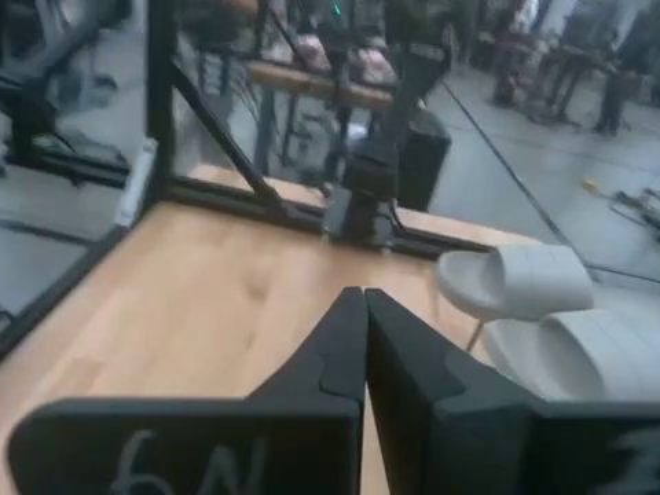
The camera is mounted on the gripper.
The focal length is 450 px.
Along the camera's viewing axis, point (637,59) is 4.61m out.
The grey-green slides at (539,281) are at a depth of 0.39m.
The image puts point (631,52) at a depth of 4.59m.
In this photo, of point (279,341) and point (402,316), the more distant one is point (279,341).
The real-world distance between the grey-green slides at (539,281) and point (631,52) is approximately 5.51m.
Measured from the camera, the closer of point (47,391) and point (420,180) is point (47,391).
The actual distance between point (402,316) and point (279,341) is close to 0.47m.
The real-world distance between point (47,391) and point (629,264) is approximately 3.18m.
